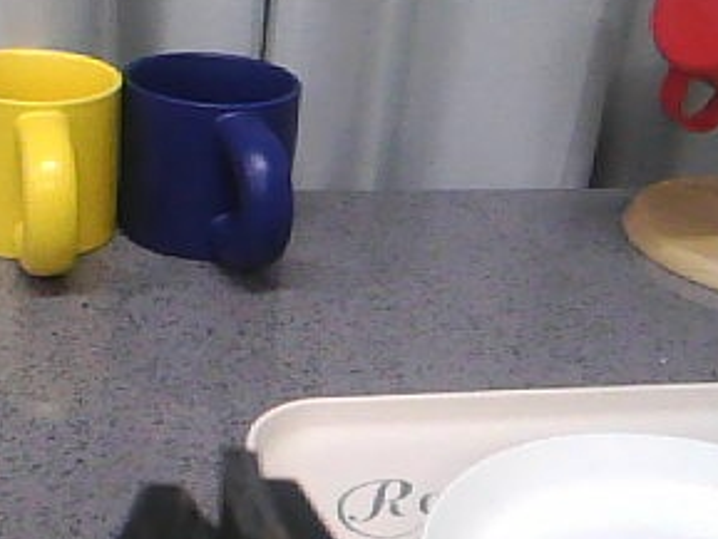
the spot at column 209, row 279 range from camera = 578 mm.
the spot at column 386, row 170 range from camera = 716 mm.
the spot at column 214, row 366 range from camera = 507 mm.
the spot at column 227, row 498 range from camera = 117 mm.
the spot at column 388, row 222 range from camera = 669 mm.
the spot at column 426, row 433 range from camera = 475 mm.
